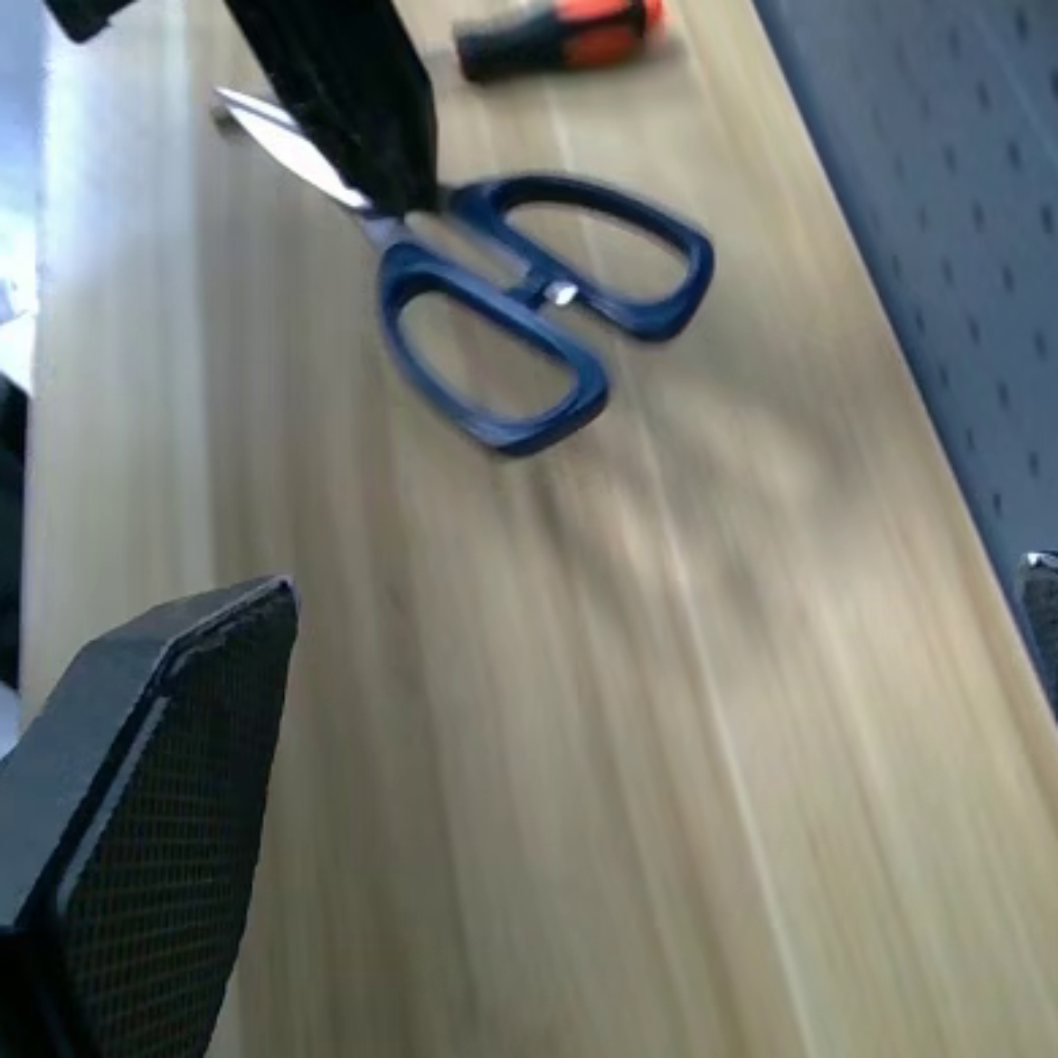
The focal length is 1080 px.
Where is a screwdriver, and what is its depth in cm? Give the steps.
Pixel: (557, 28)
Edges: (458, 42), (662, 15)
Apparent size = sqrt((662 - 458)**2 + (42 - 15)**2) = 206 px
True size ~ 8.5 cm
Depth = focal length * true size / apparent size = 1080 * 8.5 / 206 = 44.6 cm
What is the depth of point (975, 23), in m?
0.32
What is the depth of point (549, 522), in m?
0.32
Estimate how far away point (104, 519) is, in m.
0.32
